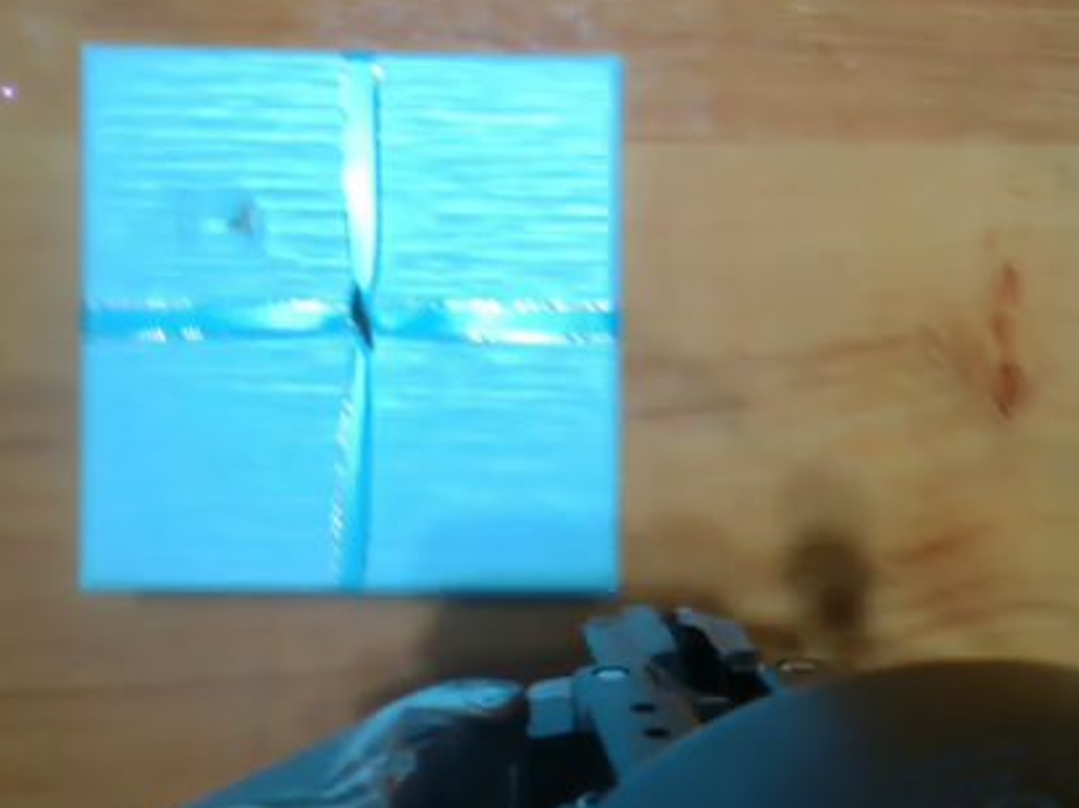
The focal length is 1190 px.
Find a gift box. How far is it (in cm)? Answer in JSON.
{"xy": [348, 201], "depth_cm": 33.1}
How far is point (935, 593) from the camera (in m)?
0.406
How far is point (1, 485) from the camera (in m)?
0.407
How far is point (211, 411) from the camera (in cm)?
33.0
